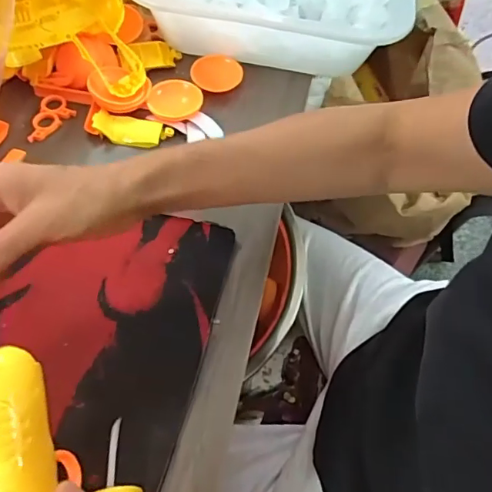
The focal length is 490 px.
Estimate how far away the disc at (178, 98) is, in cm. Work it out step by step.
Endpoints: (146, 100), (203, 100)
Real span ≈ 5.8 cm
Apparent span = 203 - 146 = 57 px
Depth = focal length · real span / apparent span = 490 · 5.8 / 57 = 49.9 cm
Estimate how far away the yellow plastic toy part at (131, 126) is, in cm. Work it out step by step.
Endpoints: (90, 120), (171, 137)
Real span ≈ 8.1 cm
Apparent span = √((171 - 90)² + (137 - 120)²) = 83 px
Depth = focal length · real span / apparent span = 490 · 8.1 / 83 = 47.8 cm
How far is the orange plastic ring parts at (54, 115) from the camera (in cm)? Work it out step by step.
Endpoints: (27, 140), (68, 105)
Real span ≈ 5.4 cm
Apparent span = √((68 - 27)² + (140 - 105)²) = 54 px
Depth = focal length · real span / apparent span = 490 · 5.4 / 54 = 49.0 cm
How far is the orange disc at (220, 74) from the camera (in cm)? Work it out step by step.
Endpoints: (189, 73), (244, 73)
Real span ≈ 6.0 cm
Apparent span = 244 - 189 = 55 px
Depth = focal length · real span / apparent span = 490 · 6.0 / 55 = 53.5 cm
